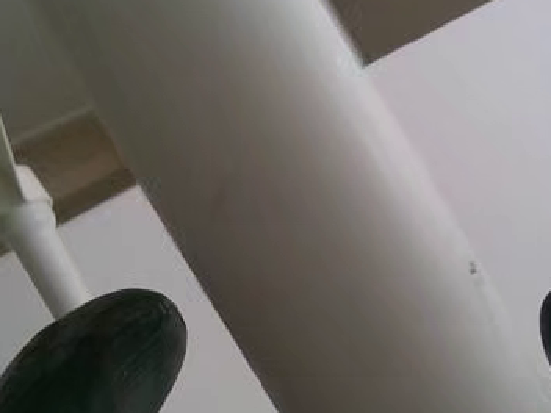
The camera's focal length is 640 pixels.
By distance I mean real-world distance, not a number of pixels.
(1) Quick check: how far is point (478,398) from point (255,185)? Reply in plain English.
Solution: approx 3.6 centimetres
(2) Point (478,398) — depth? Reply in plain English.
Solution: Depth: 7.1 centimetres.
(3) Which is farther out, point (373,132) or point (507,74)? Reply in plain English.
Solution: That's point (507,74).
